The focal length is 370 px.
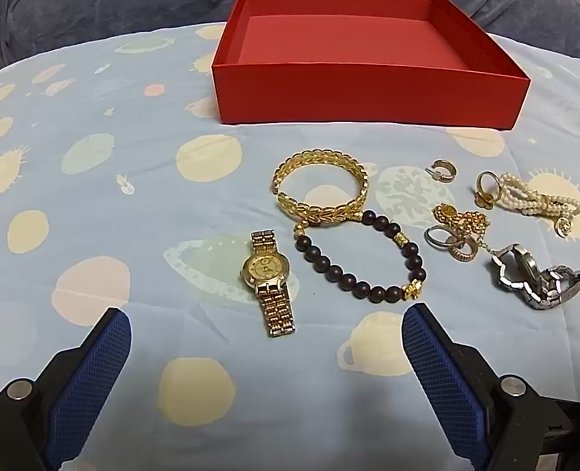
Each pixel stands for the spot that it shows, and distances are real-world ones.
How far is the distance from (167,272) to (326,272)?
0.274 feet

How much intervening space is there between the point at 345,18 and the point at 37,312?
441 millimetres

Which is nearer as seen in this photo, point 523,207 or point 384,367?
point 384,367

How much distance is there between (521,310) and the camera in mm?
168

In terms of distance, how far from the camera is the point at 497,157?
24.0cm

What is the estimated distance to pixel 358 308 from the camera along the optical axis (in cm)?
17.5

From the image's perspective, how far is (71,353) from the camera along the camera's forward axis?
0.082 m

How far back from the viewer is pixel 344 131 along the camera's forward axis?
25.7 cm

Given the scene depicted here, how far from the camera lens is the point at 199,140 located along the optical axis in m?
0.252

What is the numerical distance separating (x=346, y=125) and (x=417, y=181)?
71 millimetres

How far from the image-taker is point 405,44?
1.154ft

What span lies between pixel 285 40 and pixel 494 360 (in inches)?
13.87

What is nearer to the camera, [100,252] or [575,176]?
[100,252]

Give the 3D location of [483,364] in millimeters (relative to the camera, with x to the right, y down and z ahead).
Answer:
(50, 34, 82)

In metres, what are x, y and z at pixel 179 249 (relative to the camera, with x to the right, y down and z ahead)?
(-0.061, 0.008, 0.197)

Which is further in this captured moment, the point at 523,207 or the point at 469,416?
the point at 523,207

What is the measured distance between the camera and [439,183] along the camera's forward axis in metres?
0.226
